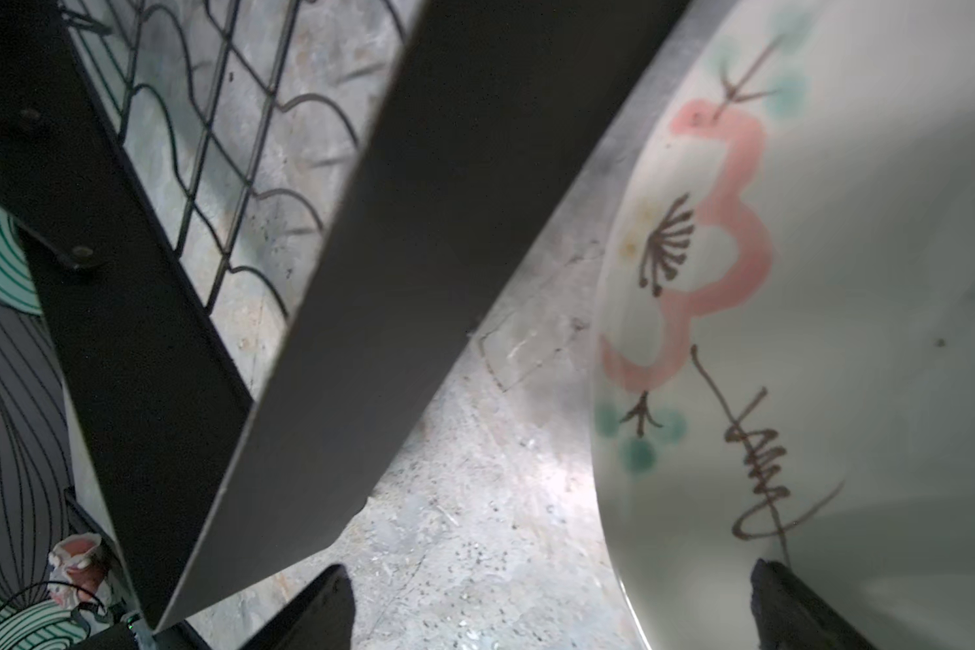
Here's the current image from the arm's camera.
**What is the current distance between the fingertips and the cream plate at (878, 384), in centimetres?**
About 8 centimetres straight-line.

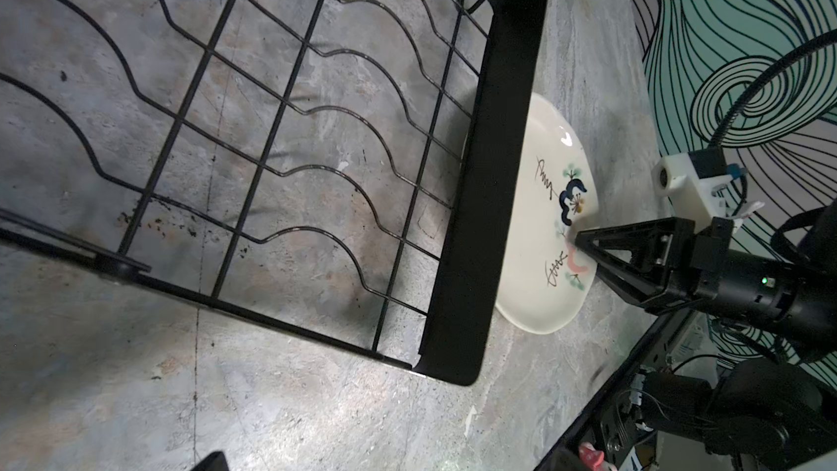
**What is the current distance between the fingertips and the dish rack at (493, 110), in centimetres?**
About 22 centimetres straight-line.

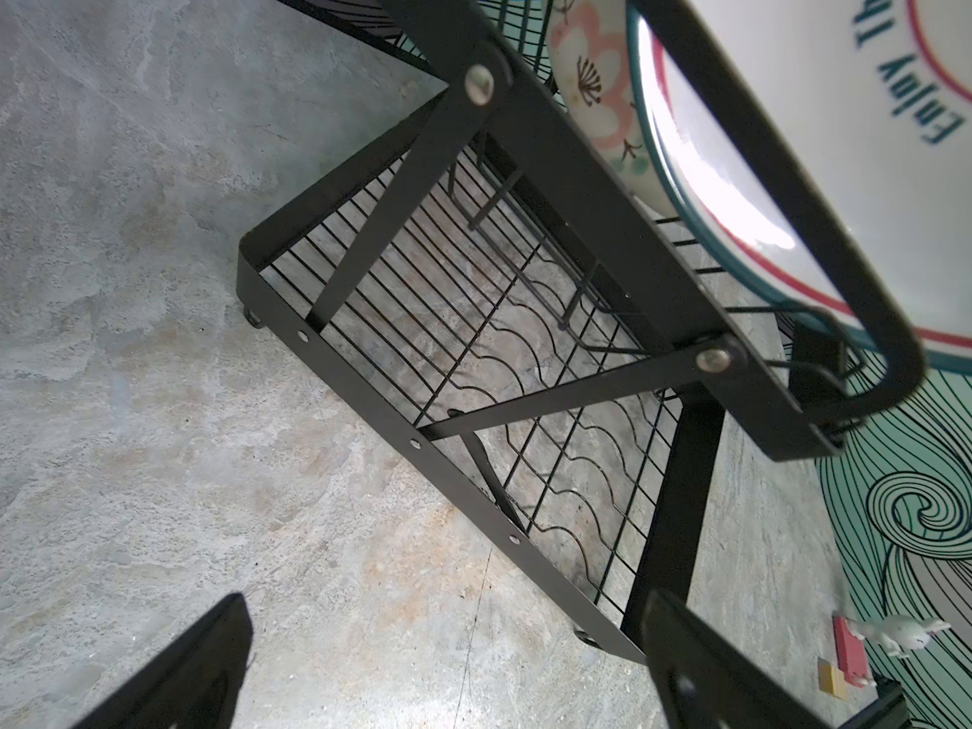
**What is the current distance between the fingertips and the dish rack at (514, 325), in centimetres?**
About 33 centimetres straight-line.

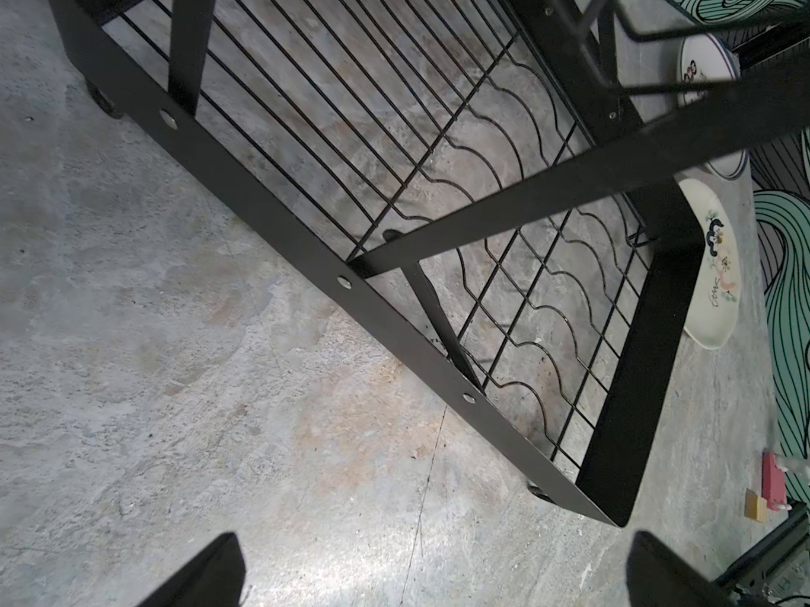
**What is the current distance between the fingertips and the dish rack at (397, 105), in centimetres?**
About 27 centimetres straight-line.

